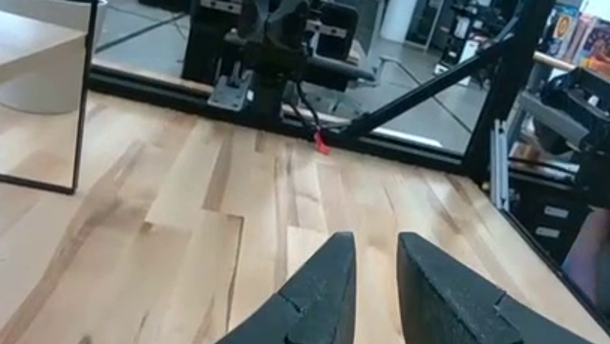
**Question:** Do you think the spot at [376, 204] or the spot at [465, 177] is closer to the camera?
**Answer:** the spot at [376, 204]

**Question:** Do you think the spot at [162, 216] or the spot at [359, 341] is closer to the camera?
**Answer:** the spot at [359, 341]

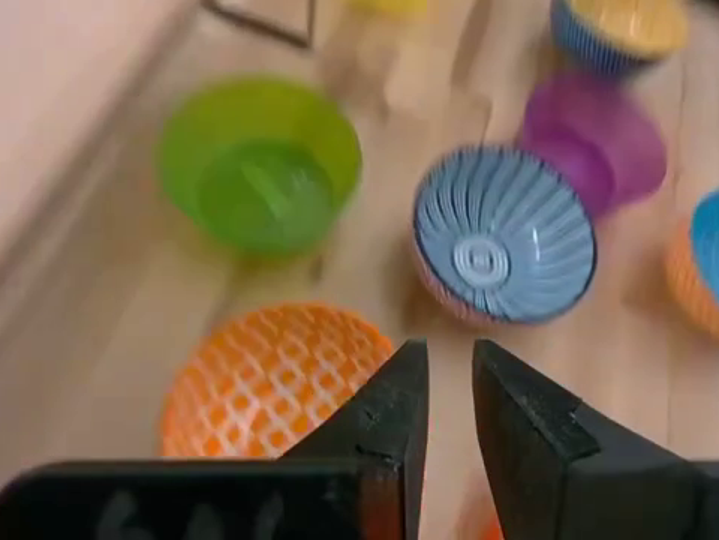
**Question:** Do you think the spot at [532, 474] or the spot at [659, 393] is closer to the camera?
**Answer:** the spot at [532, 474]

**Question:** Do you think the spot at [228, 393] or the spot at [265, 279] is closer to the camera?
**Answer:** the spot at [228, 393]

